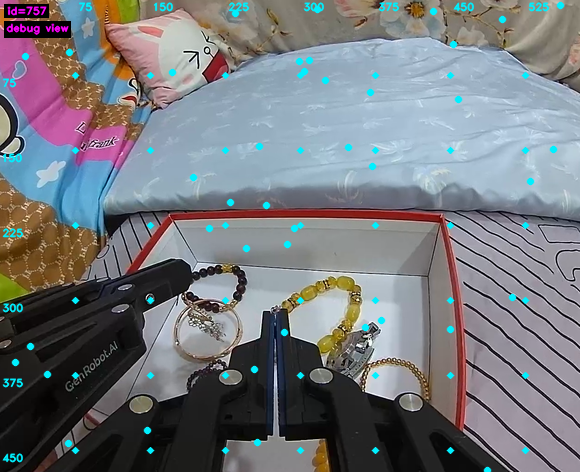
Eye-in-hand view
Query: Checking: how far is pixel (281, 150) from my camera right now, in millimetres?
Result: Approximately 354 mm
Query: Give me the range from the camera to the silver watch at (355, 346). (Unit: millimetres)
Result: Approximately 177 mm
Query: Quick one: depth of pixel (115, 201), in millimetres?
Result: Approximately 369 mm
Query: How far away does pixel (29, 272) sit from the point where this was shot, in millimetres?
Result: Approximately 302 mm
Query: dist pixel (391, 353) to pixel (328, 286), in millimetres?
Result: Approximately 75 mm
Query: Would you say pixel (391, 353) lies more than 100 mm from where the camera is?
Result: Yes
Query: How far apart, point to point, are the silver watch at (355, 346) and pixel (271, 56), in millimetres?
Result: Approximately 1003 mm
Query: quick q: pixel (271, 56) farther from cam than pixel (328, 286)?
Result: Yes
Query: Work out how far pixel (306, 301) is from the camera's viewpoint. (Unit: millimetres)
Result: Approximately 226 mm
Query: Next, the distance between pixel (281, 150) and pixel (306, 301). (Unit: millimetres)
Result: Approximately 207 mm
